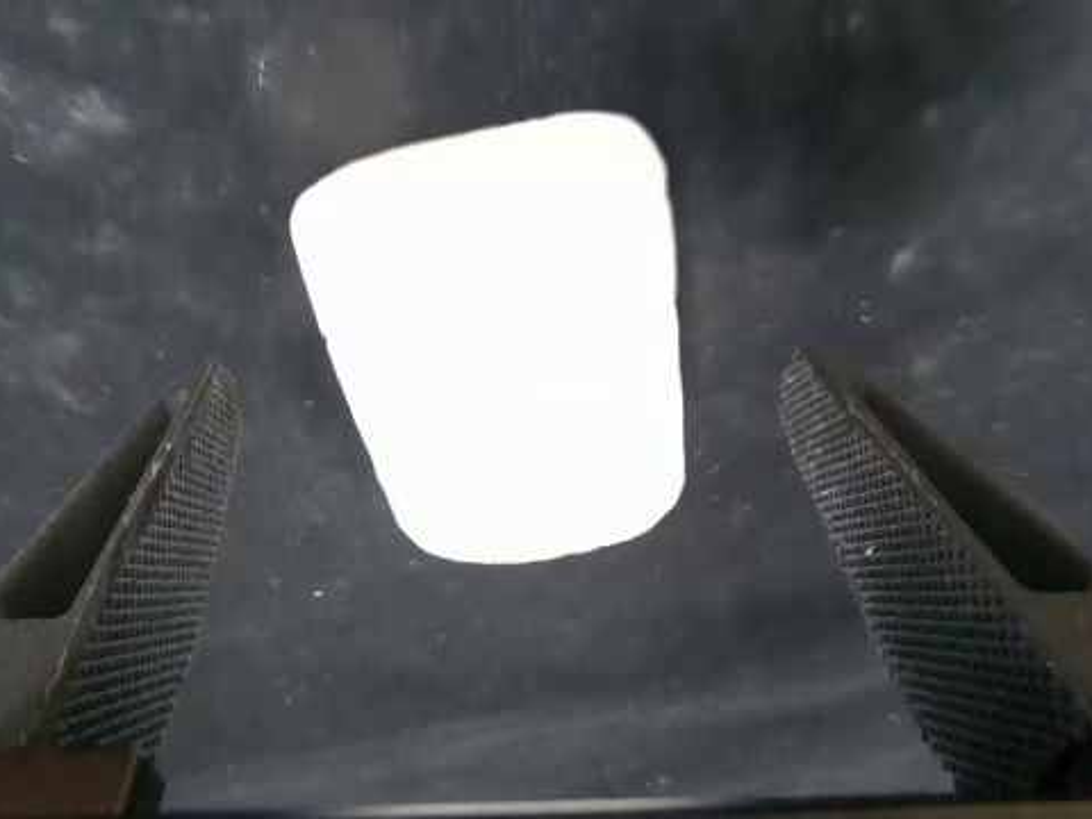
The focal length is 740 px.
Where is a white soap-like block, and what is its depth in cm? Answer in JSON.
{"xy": [481, 240], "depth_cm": 11.9}
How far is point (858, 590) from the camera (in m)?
0.100
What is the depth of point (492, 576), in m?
0.189
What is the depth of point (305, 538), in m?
0.178
